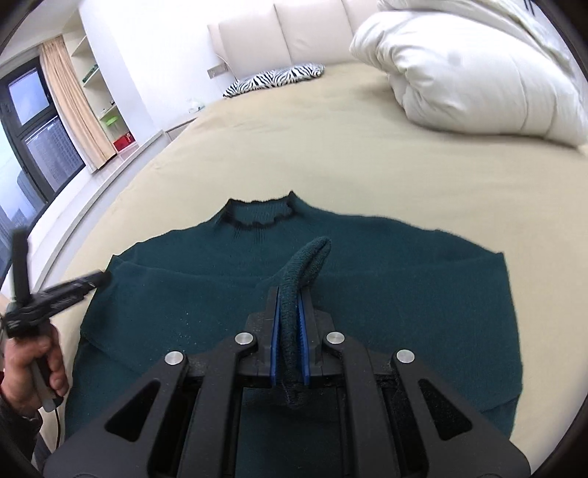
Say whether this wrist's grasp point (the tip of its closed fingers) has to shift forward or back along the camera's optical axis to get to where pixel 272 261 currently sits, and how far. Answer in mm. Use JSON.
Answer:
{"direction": "forward", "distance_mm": 102}

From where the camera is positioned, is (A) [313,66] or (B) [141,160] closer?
(A) [313,66]

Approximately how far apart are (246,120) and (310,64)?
0.754m

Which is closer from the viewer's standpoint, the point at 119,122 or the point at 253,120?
the point at 253,120

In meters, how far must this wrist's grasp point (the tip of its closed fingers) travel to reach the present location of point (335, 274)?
0.080

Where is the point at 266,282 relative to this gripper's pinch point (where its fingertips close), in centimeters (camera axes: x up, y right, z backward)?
(-0.5, -2.0, -7.7)

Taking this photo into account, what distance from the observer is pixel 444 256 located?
0.178 meters

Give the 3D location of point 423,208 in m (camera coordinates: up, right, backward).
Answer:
(0.033, 0.159, -0.229)

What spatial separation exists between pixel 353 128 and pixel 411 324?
1.287 ft

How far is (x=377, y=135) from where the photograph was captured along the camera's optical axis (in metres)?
0.375

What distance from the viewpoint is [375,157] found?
1.048 ft

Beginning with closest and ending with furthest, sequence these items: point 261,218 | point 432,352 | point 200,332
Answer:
1. point 432,352
2. point 200,332
3. point 261,218

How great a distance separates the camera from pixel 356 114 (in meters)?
0.468

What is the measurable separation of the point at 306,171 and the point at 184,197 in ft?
0.758

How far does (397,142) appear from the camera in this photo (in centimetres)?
33.9

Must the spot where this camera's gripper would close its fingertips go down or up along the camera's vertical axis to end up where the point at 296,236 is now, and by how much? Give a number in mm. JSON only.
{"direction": "up", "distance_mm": 37}

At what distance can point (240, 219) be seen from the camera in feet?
0.953

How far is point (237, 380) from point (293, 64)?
63.86 inches

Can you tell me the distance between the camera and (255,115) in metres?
0.649

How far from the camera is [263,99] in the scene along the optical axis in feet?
2.697

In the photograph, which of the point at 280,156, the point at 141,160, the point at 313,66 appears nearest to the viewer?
the point at 280,156

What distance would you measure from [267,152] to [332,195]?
0.202m

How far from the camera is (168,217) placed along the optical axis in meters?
0.363

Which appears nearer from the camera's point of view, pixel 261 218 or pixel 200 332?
pixel 200 332

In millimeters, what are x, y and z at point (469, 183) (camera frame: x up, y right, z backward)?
(74, 251, -230)

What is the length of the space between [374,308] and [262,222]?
6.53 inches

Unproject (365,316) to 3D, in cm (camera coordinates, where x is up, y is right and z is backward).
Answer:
(-6.2, 6.2, -16.5)
